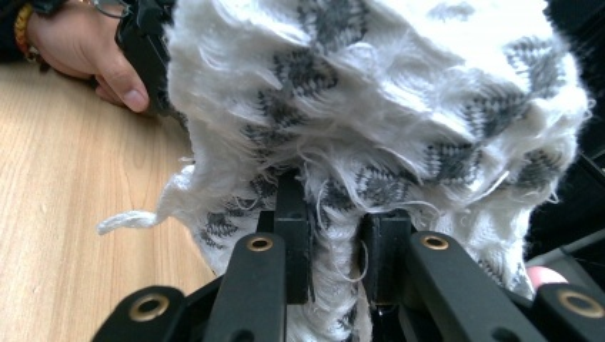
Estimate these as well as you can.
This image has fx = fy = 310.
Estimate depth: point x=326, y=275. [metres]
Its depth is about 0.086m.
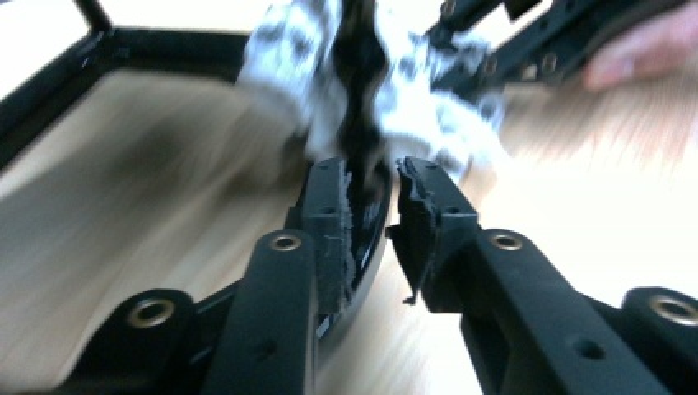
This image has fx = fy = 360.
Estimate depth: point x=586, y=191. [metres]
Its depth is about 0.163m.
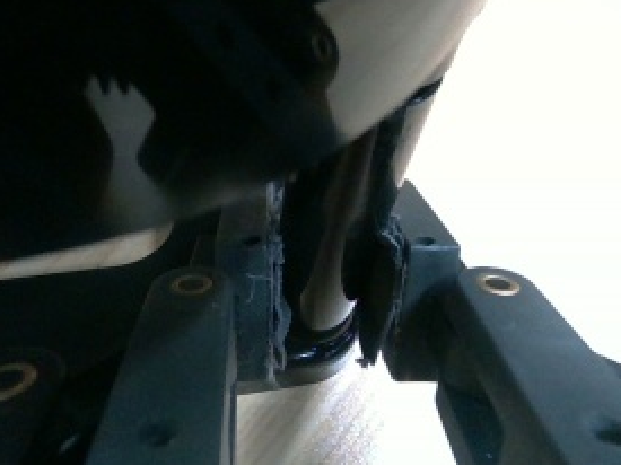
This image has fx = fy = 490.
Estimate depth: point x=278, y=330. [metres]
Its depth is about 0.093m.
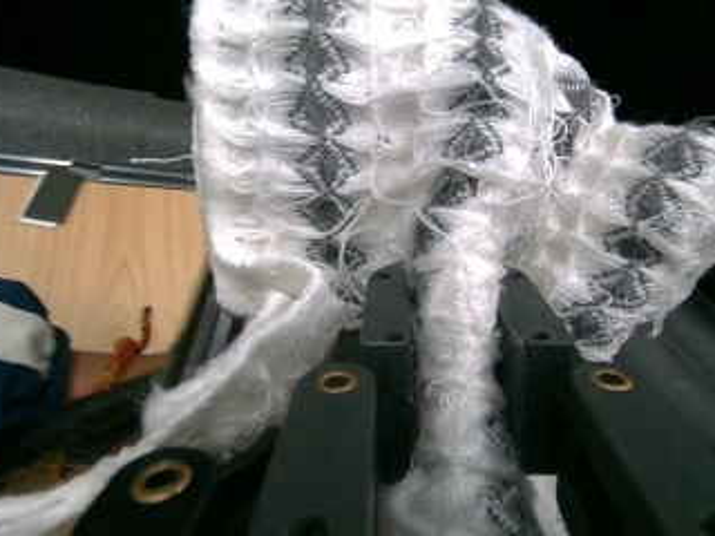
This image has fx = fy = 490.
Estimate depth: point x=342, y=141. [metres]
Its depth is about 0.099m.
